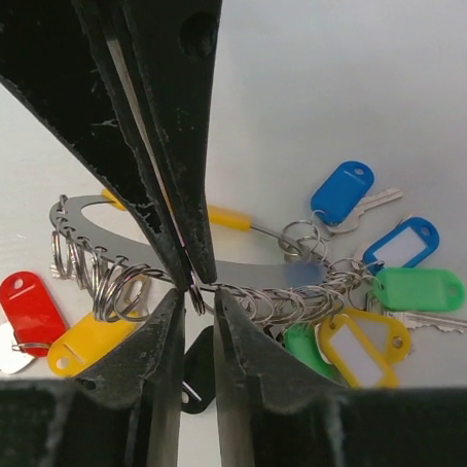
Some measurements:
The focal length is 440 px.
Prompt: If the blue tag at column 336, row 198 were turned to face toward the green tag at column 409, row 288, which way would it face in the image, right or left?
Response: right

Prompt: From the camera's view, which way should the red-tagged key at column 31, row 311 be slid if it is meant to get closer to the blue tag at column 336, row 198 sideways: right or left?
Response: right

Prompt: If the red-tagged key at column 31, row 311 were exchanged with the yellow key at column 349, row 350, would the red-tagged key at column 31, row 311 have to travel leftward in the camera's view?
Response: no

